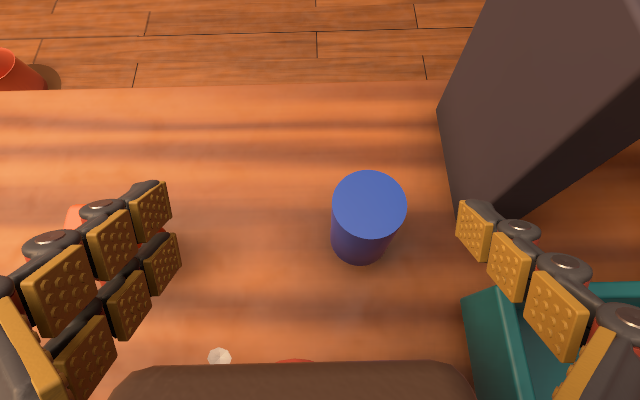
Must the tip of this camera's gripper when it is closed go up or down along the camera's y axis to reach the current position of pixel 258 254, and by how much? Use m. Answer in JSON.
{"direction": "down", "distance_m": 0.026}

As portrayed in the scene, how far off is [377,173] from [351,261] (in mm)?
63

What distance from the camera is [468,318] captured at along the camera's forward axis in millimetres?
201

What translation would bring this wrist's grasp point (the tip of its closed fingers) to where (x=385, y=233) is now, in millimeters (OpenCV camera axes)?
(34, 7, 6)

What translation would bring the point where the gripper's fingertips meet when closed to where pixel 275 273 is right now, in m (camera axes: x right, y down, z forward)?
(-0.026, 0.037, 0.059)

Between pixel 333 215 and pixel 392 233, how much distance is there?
1.21 inches

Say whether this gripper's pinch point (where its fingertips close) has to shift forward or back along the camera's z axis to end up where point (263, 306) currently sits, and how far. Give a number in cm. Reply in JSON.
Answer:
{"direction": "forward", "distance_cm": 5.1}

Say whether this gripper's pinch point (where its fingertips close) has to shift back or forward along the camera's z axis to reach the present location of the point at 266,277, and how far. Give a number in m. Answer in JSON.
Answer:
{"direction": "forward", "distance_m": 0.058}

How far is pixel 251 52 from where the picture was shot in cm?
139.4

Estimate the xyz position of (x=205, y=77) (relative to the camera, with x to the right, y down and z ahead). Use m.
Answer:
(-0.433, -0.463, 1.348)

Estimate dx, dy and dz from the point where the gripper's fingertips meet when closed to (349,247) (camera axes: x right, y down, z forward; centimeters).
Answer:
(1.8, 1.7, 2.8)

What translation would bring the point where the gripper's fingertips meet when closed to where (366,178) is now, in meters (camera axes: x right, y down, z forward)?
(0.026, -0.021, 0.018)

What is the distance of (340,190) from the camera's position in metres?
0.184

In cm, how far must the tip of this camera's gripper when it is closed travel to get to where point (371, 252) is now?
4.7

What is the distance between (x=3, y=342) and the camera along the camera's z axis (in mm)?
69

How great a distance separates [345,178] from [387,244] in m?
0.045

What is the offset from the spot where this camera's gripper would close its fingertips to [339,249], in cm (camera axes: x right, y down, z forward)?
(1.4, 2.0, 4.6)

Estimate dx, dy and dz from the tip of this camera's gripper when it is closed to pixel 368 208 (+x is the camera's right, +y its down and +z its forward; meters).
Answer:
(0.027, -0.005, 0.011)

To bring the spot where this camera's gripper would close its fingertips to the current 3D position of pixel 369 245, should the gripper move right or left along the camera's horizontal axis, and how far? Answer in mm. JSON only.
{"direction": "right", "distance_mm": 28}

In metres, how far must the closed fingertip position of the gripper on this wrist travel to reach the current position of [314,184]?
0.086
